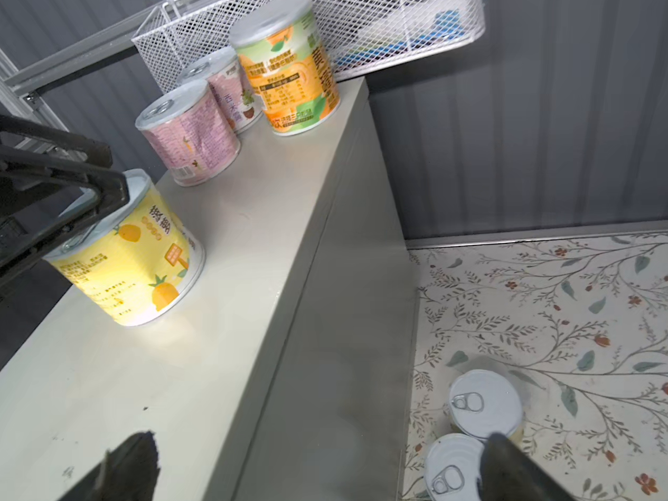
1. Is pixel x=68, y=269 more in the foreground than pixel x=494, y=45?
Yes
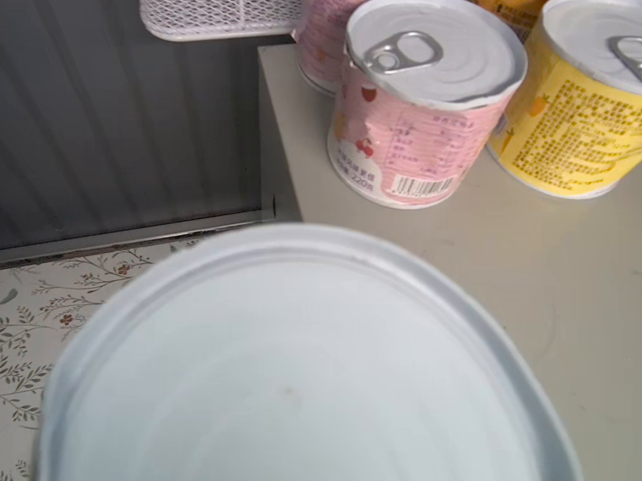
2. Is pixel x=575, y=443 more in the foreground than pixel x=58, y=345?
Yes
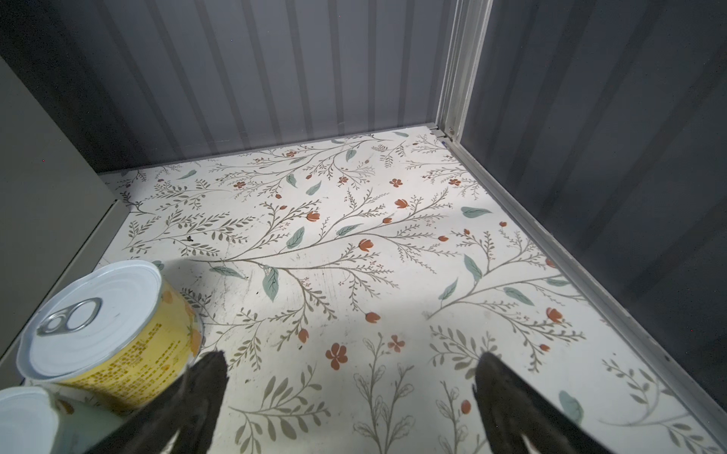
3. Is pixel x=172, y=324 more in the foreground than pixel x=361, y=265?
Yes
